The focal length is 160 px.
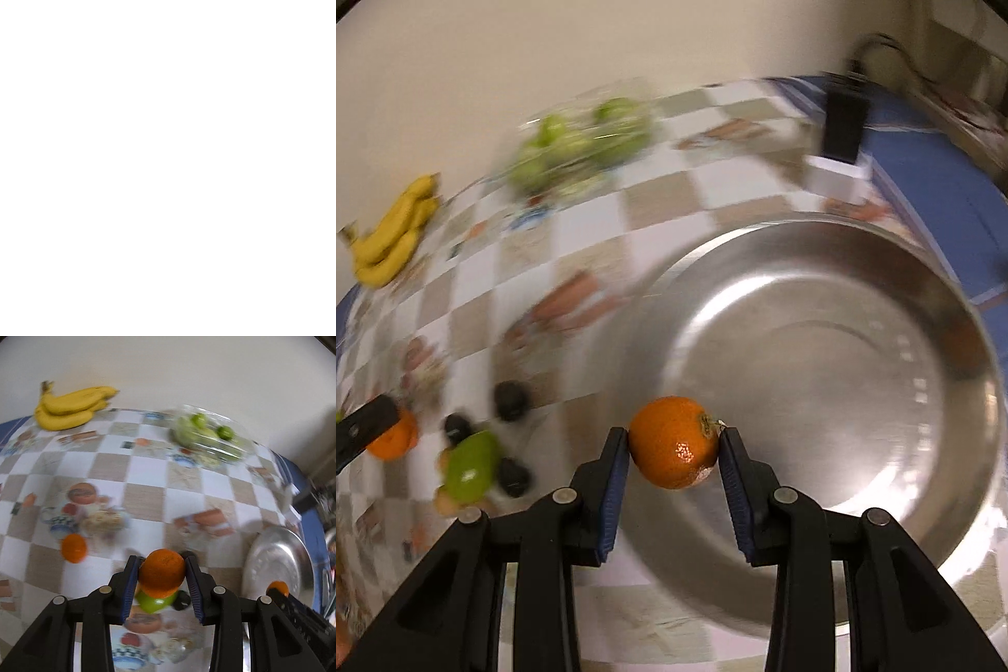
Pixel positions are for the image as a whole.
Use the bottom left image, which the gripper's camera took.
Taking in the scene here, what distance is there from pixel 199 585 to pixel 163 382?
1.414 feet

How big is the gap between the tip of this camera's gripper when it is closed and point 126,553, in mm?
88

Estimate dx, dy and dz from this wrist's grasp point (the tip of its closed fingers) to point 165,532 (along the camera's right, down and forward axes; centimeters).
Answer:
(0.3, -0.5, 9.8)

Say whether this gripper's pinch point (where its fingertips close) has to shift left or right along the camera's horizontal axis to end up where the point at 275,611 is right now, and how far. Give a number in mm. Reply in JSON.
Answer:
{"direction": "right", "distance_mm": 57}

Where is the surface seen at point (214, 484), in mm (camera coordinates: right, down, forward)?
(90, -39, 294)

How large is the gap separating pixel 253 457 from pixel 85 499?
423 mm

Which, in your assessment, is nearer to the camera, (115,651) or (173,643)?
(115,651)

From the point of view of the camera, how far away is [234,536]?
0.248m

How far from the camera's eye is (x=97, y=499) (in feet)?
0.742

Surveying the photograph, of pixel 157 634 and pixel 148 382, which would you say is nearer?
pixel 157 634

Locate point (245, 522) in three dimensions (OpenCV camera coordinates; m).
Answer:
(0.143, 0.031, 0.268)

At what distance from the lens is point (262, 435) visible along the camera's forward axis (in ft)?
1.382

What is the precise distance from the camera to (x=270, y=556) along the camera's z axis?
0.801 feet

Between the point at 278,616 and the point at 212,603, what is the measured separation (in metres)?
0.035

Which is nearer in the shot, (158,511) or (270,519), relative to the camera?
(158,511)

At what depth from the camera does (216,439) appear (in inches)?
11.25

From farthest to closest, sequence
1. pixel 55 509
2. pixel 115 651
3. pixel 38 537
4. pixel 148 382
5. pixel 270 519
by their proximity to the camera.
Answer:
pixel 148 382 > pixel 270 519 > pixel 55 509 > pixel 38 537 > pixel 115 651

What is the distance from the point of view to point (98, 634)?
0.039 metres

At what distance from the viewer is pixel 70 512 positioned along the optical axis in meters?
0.205

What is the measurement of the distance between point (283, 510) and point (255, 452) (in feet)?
0.638

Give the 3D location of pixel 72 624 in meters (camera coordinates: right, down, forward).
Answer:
(-0.045, 0.056, 0.049)

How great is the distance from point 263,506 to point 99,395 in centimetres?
44.6

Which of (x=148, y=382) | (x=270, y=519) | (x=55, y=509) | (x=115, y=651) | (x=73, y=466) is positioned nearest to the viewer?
(x=115, y=651)

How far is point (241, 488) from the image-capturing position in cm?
31.0

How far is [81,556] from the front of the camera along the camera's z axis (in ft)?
0.530

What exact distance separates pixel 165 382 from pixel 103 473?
28.9 centimetres

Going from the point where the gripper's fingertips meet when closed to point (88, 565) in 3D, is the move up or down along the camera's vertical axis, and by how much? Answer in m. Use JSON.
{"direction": "down", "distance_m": 0.033}
